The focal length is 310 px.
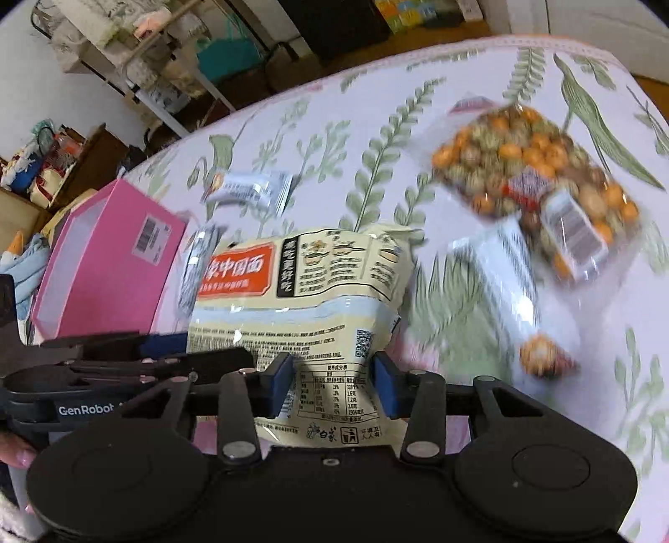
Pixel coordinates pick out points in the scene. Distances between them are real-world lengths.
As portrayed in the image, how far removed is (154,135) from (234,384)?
2089 mm

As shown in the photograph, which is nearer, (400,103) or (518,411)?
(518,411)

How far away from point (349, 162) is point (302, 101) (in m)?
0.157

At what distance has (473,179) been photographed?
16.7 centimetres

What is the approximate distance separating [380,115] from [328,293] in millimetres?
199

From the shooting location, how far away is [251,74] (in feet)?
3.948

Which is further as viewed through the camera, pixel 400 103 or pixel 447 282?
pixel 400 103

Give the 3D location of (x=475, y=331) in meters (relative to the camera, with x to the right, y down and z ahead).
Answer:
(0.081, 0.023, 0.161)

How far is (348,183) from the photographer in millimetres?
244

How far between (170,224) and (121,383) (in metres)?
0.275

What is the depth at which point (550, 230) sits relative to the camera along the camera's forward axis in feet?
0.419

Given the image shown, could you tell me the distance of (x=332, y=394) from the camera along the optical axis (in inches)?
5.24

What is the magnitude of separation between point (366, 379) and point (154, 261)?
0.295m

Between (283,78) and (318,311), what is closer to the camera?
(318,311)

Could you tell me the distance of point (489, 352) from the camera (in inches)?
6.02

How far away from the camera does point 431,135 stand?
0.222 meters

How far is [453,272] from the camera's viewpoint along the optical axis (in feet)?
0.588

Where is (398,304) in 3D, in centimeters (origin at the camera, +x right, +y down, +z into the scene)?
(3.5, 0.8, 16.0)

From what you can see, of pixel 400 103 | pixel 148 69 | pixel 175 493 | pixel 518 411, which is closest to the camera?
pixel 175 493

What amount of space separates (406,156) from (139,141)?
1.988 metres

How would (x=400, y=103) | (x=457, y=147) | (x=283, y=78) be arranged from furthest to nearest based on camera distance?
1. (x=283, y=78)
2. (x=400, y=103)
3. (x=457, y=147)

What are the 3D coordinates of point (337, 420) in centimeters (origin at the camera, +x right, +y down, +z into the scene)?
(0.3, 5.8, 13.0)

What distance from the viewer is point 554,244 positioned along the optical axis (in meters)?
0.126
